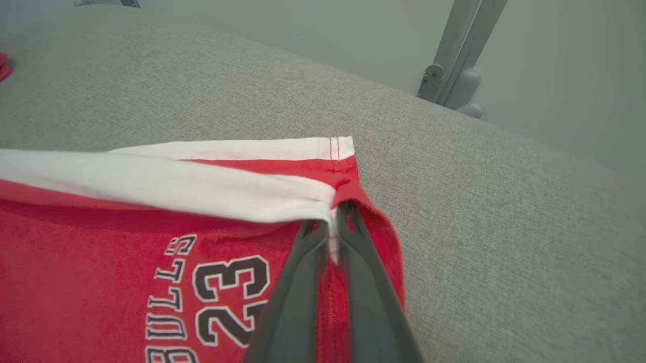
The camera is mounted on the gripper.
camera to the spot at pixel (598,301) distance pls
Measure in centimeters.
approx. 13.9 centimeters
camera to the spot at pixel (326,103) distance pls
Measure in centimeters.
approx. 22.5 centimeters
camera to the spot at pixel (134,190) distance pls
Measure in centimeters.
approx. 12.7 centimeters
